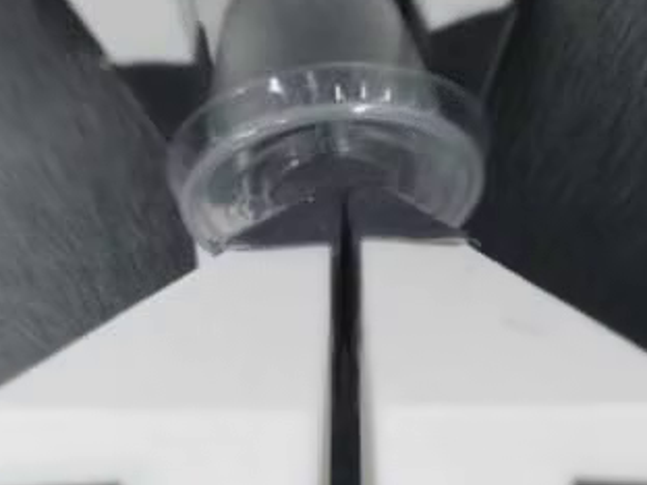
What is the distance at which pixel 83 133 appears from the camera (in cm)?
21.9

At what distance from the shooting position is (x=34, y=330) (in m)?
0.214

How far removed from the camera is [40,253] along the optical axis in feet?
0.708

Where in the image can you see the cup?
[307, 25]

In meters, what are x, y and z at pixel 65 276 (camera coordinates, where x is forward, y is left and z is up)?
(0.215, 0.042, -0.006)

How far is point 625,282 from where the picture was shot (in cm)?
21.0

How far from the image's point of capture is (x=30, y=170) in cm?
21.8

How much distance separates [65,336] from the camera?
0.700 ft

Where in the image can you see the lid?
(328,156)

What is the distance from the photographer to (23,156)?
218 millimetres

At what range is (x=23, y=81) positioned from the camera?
220mm

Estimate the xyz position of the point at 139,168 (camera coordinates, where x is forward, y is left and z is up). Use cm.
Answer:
(21.7, 3.0, 1.2)
